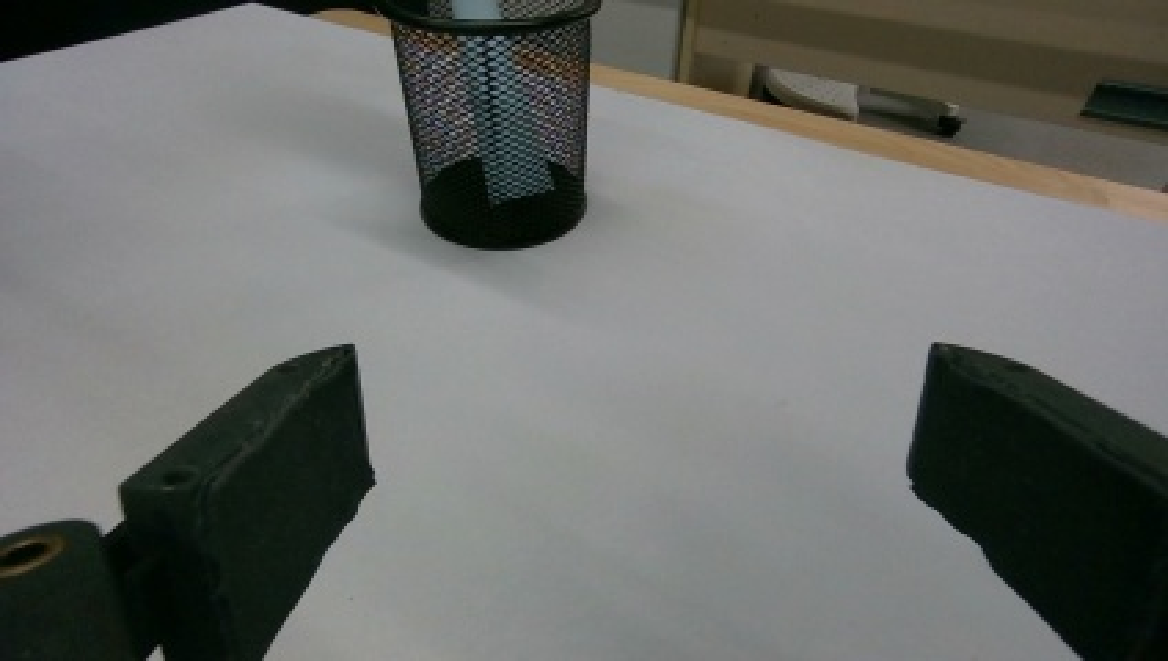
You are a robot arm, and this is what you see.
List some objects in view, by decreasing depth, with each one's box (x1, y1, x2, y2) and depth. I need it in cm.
- light blue marker: [452, 0, 554, 204], 25.0 cm
- black mesh pen holder: [375, 0, 601, 248], 22.9 cm

